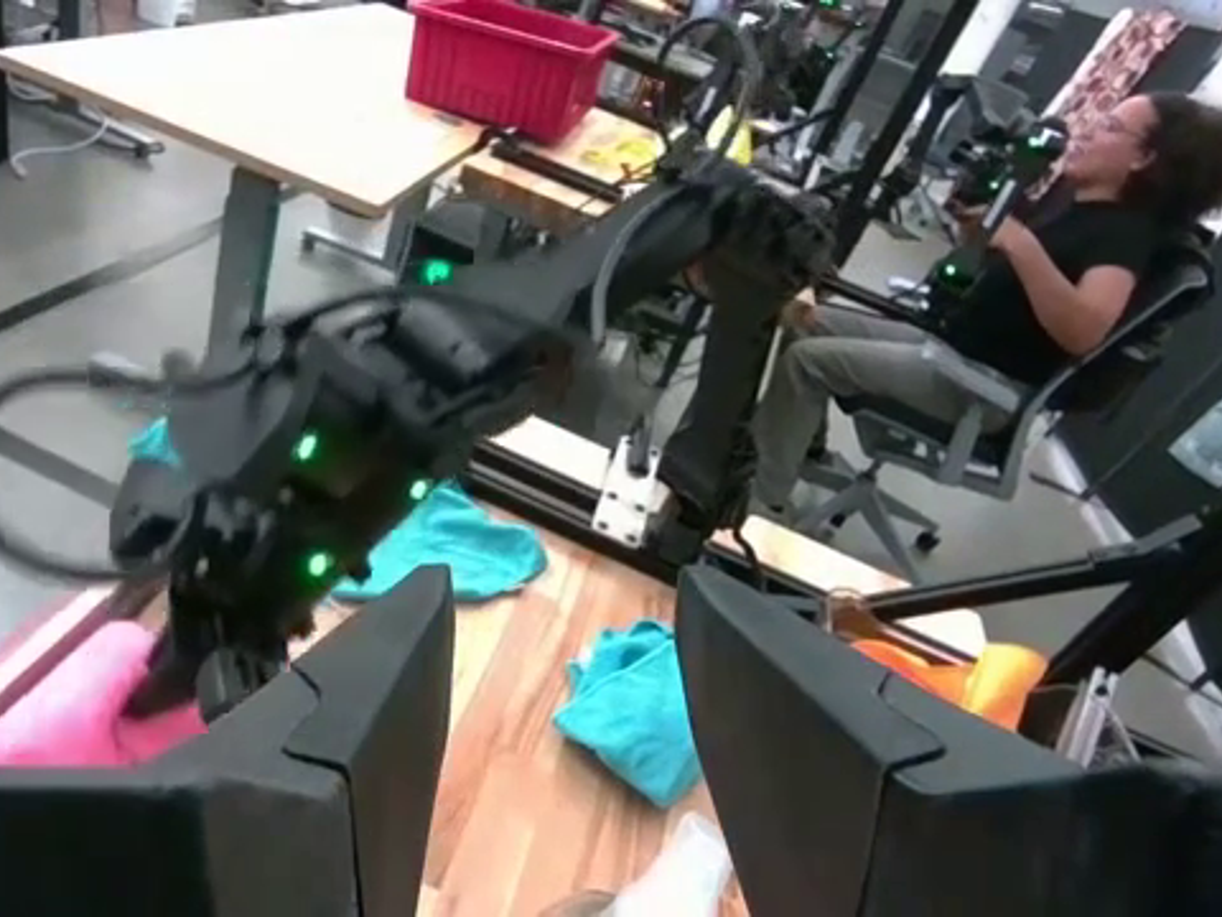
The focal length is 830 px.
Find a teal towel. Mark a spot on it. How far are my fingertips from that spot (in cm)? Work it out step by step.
Where the fingertips would meet: pixel (576, 609), depth: about 11.0 cm
Teal towel: pixel (622, 717), depth: about 60.5 cm
Forward = object depth - fingertip depth = 60.5 - 11.0 = 49.5 cm
Right of the fingertips: about 8.0 cm
Down from the fingertips: about 16.5 cm
Distance = sqrt(forward^2 + right^2 + down^2) = sqrt(49.5^2 + 8.0^2 + 16.5^2) = 52.8 cm
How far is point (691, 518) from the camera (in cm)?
78.4
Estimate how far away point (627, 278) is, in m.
0.423
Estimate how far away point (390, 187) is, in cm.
147.2
